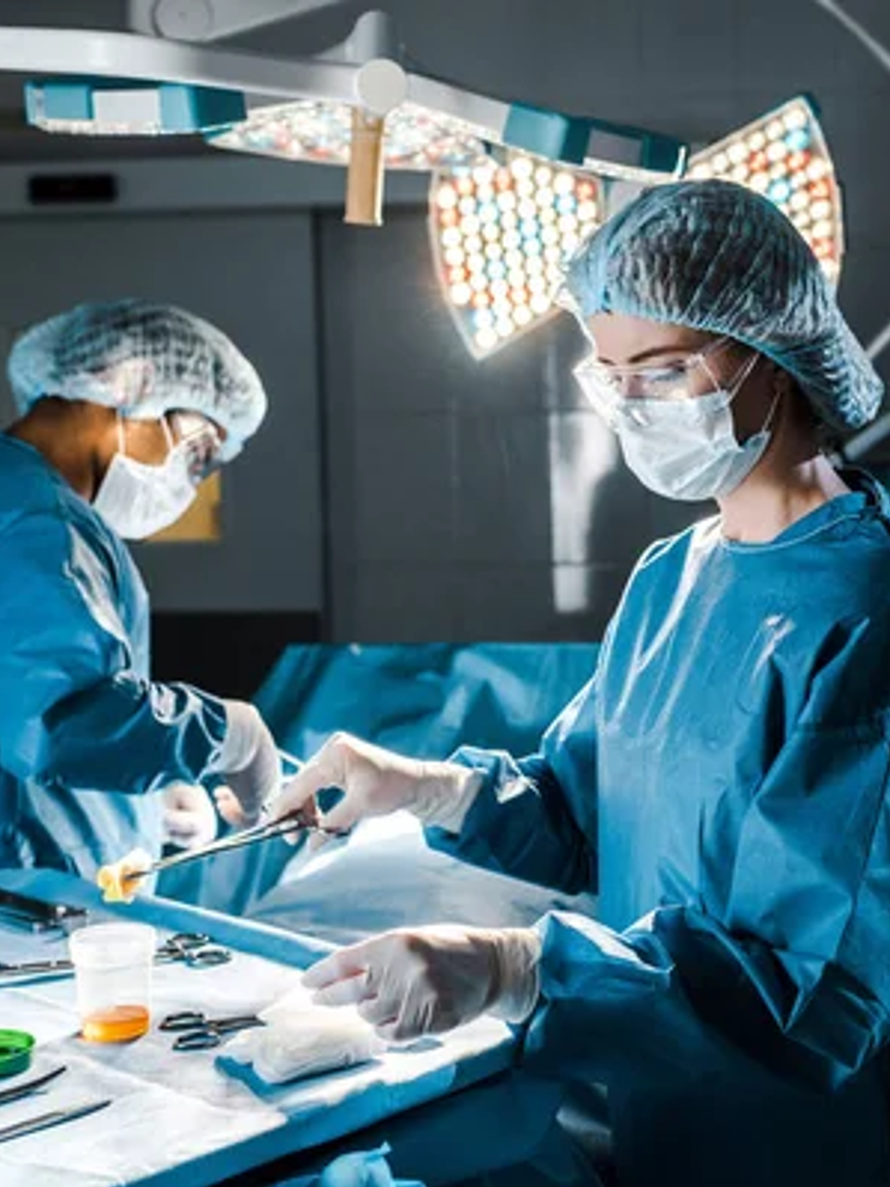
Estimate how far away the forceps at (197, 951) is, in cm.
154.4
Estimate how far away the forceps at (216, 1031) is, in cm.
133.8
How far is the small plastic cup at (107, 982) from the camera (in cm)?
133.3
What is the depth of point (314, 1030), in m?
1.244
